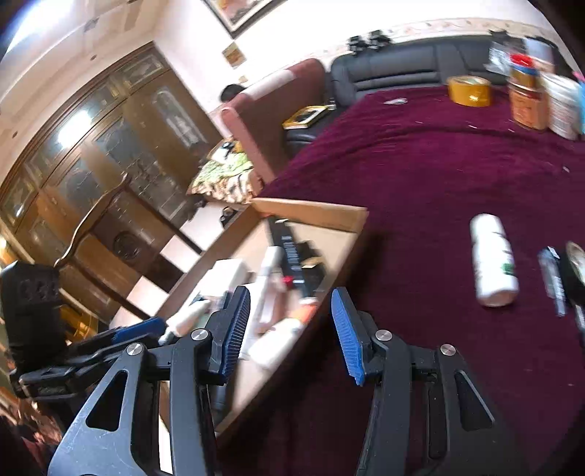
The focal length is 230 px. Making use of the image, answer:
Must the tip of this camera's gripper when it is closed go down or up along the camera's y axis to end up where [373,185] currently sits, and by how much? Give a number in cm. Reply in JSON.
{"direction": "up", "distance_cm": 11.2}

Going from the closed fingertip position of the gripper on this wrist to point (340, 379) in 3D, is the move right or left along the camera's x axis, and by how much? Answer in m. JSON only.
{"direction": "right", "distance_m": 0.041}

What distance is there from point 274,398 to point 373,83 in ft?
5.286

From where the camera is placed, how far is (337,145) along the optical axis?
419 millimetres

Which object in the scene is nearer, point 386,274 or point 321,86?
point 386,274

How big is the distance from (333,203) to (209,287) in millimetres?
205

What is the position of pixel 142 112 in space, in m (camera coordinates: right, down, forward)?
(-1.985, -1.693, 2.188)

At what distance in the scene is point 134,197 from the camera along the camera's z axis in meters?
0.702

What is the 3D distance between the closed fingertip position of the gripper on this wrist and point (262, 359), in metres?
0.076

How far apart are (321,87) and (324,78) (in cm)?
9.6

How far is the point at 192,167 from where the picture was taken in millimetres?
2913

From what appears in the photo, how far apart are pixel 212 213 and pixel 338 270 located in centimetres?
252.5

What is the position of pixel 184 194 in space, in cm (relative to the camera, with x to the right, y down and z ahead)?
(-150.1, -62.6, 291.2)

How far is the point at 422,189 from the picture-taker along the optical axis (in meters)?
0.246

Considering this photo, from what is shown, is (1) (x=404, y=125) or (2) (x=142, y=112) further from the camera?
(2) (x=142, y=112)

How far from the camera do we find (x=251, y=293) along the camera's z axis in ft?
0.754

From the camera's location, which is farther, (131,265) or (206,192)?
(206,192)

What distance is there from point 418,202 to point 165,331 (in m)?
0.307

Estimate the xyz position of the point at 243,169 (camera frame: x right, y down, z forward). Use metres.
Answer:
(-0.368, -0.546, 1.693)

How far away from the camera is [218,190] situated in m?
2.076

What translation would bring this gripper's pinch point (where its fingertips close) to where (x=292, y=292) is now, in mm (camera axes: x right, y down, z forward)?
(2, 21, 109)

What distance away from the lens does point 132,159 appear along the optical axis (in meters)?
2.279

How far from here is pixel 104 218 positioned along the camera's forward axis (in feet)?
1.839

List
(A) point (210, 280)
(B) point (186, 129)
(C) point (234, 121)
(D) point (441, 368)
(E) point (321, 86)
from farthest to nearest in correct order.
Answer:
(B) point (186, 129)
(E) point (321, 86)
(C) point (234, 121)
(A) point (210, 280)
(D) point (441, 368)

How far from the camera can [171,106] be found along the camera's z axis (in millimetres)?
2429

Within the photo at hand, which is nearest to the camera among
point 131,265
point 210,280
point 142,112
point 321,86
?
point 210,280

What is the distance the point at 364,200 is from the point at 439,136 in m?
0.196
